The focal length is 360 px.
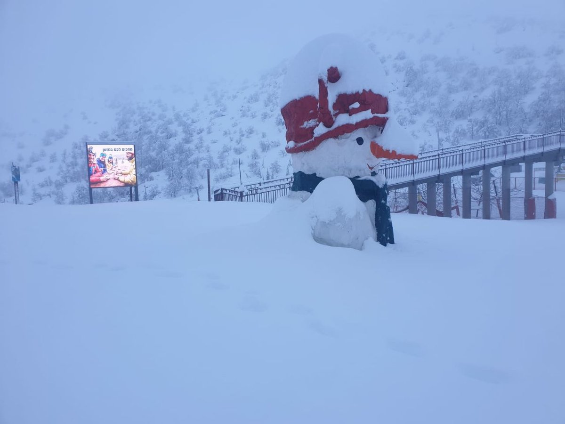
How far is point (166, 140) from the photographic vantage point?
119 ft

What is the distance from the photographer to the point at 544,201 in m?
17.1

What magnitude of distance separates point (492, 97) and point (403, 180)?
23.2 metres

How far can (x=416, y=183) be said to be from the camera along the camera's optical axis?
15266 millimetres

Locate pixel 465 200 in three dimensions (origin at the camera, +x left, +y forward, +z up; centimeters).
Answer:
(-821, 1616, 50)

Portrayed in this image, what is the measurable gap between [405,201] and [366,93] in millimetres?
18381

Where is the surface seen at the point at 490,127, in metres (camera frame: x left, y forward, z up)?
(-16.48, 28.53, 6.70)

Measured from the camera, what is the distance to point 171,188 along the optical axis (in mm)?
26422

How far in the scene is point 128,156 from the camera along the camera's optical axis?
15.6 metres

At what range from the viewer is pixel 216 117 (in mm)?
42594

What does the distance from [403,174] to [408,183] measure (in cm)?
44

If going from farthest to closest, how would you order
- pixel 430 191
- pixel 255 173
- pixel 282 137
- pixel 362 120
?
pixel 282 137 → pixel 255 173 → pixel 430 191 → pixel 362 120

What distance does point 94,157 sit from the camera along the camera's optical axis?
15070 millimetres

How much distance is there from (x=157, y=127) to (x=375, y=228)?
131 feet

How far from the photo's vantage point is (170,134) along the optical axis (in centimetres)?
3841

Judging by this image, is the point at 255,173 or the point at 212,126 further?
the point at 212,126

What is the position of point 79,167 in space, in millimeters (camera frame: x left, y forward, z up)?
(17074, 30250, 3700)

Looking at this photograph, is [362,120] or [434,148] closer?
[362,120]

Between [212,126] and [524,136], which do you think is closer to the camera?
[524,136]

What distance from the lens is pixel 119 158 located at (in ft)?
50.7

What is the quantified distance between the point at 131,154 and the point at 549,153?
19.5 m

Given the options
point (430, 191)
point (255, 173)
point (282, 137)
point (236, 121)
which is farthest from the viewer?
point (236, 121)

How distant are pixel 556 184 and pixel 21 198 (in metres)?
38.7
